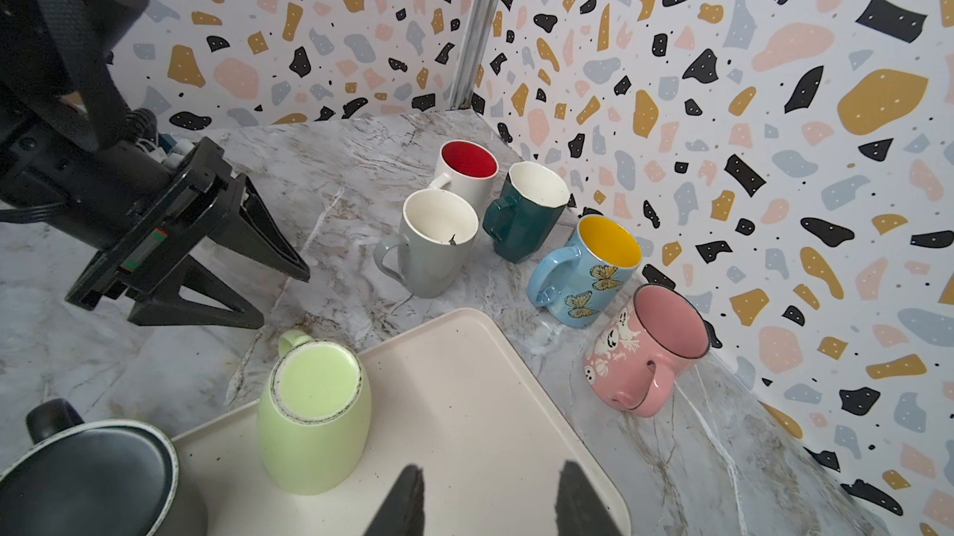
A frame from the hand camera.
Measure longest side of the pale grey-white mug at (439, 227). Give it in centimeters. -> 11.2 centimeters
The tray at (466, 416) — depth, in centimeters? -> 39.1 centimeters
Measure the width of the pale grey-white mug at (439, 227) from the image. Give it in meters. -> 0.078 meters
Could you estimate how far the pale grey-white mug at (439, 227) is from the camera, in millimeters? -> 451 millimeters
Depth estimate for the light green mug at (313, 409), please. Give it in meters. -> 0.254 meters
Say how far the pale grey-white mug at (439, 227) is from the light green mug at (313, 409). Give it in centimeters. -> 23.8 centimeters
